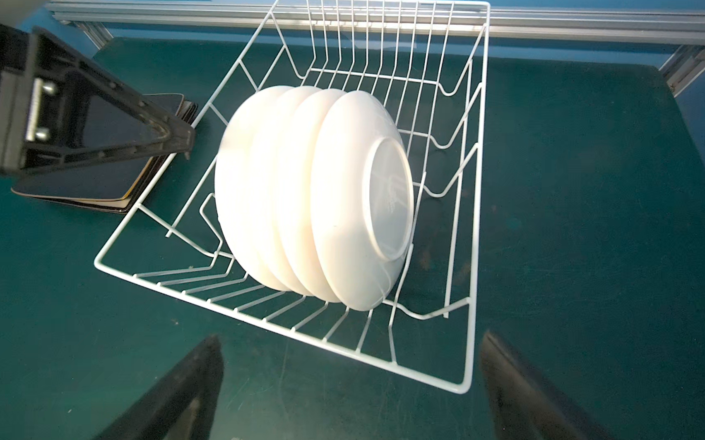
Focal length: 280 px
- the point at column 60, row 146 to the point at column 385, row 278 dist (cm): 24.8
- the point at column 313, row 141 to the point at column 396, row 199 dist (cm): 10.8
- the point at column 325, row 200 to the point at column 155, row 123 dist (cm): 11.8
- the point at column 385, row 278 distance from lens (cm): 27.3
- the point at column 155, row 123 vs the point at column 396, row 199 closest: point at column 155, row 123
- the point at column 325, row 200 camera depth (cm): 20.5
